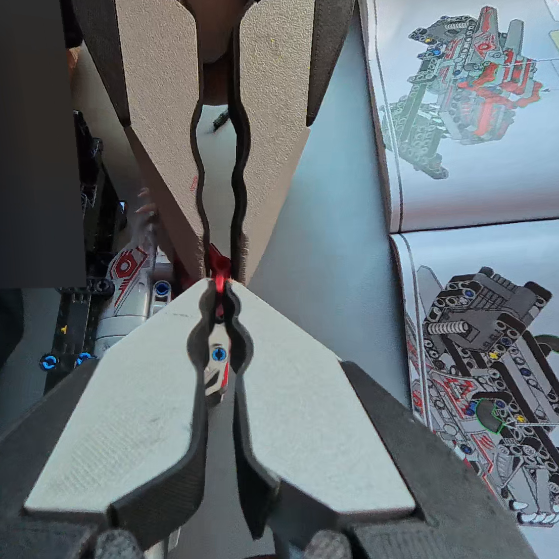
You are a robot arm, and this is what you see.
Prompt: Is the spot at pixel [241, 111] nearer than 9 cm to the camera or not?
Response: no

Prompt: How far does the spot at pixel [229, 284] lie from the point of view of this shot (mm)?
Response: The camera is 128 mm from the spot at pixel [229, 284].

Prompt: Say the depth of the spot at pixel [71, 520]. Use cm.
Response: Somewhere near 5.5 cm.

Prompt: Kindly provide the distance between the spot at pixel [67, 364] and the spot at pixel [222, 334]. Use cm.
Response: Looks like 6.0 cm.

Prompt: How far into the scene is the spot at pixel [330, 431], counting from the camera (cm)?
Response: Estimated at 7.7 cm.

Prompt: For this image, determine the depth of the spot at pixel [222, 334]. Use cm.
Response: 16.2 cm or so.

